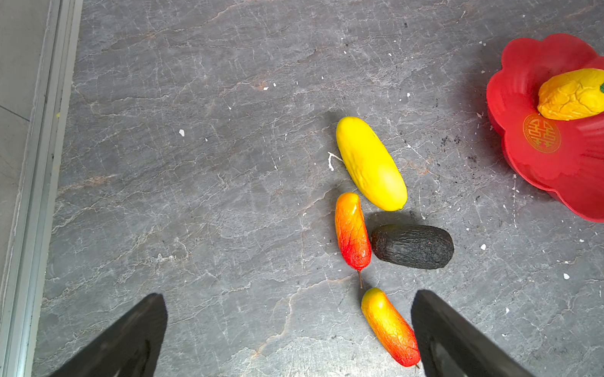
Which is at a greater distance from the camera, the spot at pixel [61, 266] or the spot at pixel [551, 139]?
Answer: spot at pixel [551, 139]
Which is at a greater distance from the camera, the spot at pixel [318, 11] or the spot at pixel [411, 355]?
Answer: spot at pixel [318, 11]
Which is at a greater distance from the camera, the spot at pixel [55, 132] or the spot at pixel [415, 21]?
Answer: spot at pixel [415, 21]
